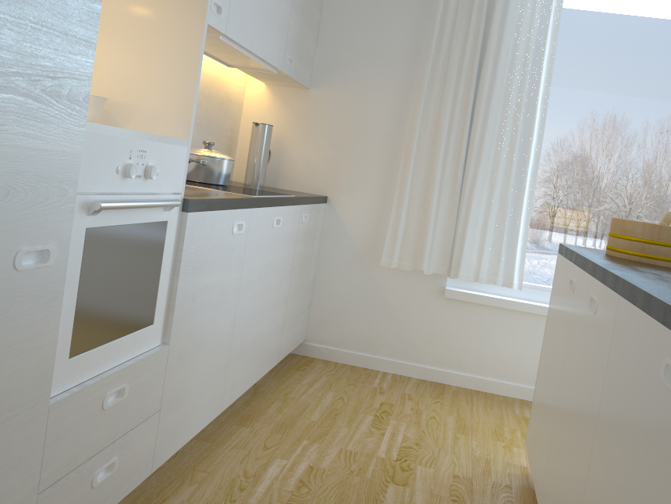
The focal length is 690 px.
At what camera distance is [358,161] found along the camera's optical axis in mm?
3971

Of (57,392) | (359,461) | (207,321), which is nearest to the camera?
(57,392)

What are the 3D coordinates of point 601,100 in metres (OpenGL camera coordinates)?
(1.48, 0.84, -3.77)

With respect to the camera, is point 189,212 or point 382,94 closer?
point 189,212

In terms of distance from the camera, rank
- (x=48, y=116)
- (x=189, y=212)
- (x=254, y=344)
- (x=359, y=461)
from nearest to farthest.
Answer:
1. (x=48, y=116)
2. (x=189, y=212)
3. (x=359, y=461)
4. (x=254, y=344)

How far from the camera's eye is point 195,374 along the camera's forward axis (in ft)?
7.84

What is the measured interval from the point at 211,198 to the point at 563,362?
127 cm

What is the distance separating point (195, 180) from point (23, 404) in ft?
5.99

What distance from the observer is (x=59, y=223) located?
4.72 feet

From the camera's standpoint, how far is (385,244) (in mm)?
3895

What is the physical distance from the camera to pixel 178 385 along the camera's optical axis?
88.6 inches

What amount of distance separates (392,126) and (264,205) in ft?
4.48

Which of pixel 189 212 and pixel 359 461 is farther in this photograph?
pixel 359 461

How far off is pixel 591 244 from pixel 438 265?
87 centimetres

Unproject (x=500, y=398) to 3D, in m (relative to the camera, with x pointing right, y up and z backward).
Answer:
(0.92, -0.81, -3.86)

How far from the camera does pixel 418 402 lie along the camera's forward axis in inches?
141

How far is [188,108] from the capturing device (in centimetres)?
202

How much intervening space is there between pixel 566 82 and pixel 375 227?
4.42 ft

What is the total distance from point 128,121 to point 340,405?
71.8 inches

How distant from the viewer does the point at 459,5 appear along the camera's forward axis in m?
3.73

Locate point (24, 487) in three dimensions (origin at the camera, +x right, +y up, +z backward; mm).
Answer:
(-653, -494, -1499)

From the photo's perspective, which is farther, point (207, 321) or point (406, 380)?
point (406, 380)

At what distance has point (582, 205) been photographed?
3.84 meters
